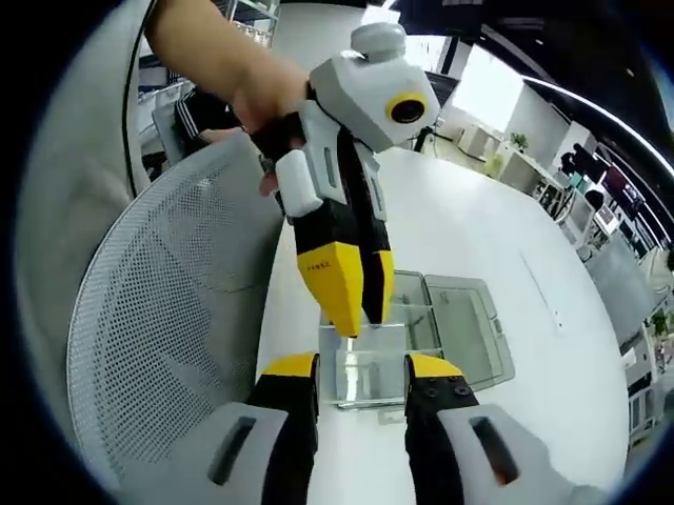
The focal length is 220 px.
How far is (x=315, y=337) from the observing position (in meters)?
0.245

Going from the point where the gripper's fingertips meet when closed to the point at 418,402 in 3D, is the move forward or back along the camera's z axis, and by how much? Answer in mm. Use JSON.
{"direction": "back", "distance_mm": 62}

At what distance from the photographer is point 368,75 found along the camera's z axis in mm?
90

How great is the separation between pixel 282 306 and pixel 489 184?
2.985ft

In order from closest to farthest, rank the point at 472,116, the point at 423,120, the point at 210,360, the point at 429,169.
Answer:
the point at 423,120 → the point at 210,360 → the point at 429,169 → the point at 472,116

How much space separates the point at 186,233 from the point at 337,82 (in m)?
0.206

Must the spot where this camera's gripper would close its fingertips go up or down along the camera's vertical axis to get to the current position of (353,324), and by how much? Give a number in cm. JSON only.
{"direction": "up", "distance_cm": 2.1}

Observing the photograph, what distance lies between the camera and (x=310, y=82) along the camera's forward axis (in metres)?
0.108

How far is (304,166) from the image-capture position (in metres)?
0.101

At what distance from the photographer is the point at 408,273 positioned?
280 millimetres

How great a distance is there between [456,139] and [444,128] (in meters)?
0.366

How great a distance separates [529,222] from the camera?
655mm

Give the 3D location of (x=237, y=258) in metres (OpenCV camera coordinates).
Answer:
(-0.153, 0.002, 0.265)

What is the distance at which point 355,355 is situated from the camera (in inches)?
4.95

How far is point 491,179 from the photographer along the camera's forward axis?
2.772ft

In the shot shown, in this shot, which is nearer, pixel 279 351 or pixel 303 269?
pixel 303 269

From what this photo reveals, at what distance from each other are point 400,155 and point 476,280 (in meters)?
0.554

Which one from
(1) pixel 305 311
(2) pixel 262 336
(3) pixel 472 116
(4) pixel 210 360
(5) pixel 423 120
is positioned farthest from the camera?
(3) pixel 472 116

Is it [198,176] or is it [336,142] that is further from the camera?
[198,176]

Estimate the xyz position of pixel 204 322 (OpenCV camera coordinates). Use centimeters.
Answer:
(-16.2, 7.2, 19.5)

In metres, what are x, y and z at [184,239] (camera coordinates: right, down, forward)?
(-0.178, -0.018, 0.185)

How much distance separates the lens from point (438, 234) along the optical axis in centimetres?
43.2

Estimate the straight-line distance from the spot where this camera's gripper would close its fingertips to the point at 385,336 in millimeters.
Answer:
11

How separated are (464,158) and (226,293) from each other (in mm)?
4549

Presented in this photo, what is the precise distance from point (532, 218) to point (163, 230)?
108.7cm

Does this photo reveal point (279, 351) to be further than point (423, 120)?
Yes

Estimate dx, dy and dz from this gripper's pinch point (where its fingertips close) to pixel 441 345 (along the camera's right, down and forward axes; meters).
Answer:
(0.085, 0.043, 0.089)
